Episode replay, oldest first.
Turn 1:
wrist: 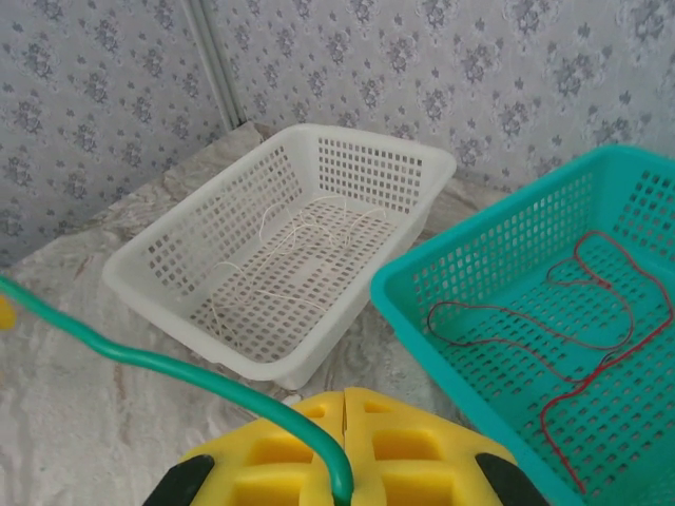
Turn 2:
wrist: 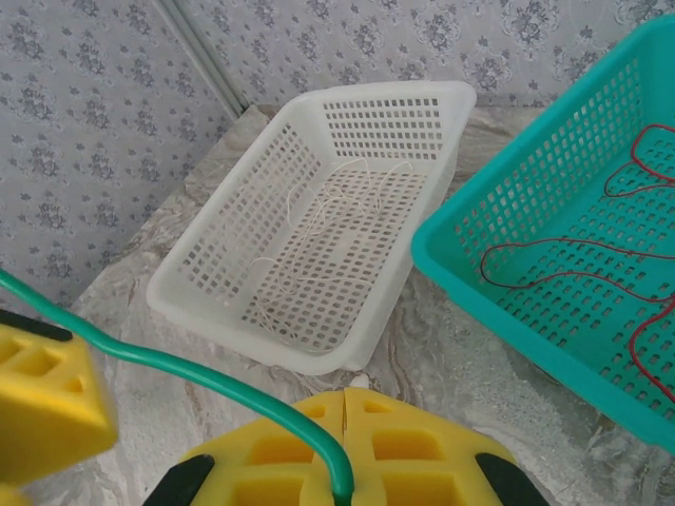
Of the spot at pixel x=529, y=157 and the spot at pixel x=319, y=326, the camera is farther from the spot at pixel x=319, y=326.
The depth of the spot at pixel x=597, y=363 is 322 mm.
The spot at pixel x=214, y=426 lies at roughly 426 mm from the camera.
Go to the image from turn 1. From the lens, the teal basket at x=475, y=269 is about 416 mm away.
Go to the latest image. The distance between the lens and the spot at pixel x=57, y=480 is 461 mm.
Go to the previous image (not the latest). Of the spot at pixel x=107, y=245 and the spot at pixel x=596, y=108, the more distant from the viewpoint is the spot at pixel x=107, y=245.
